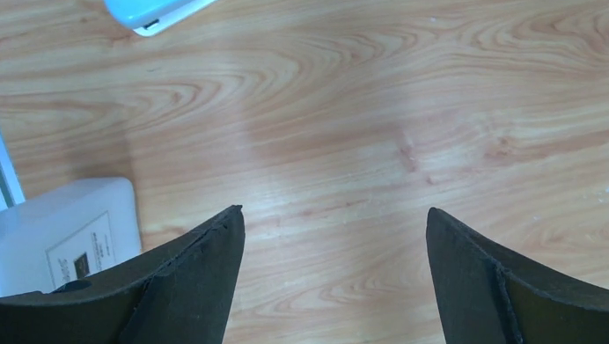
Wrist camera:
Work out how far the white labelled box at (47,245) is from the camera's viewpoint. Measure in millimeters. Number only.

215

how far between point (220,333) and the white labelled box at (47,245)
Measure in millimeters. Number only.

145

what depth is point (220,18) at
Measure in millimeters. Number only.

307

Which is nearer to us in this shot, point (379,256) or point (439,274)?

point (439,274)

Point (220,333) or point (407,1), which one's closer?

point (220,333)

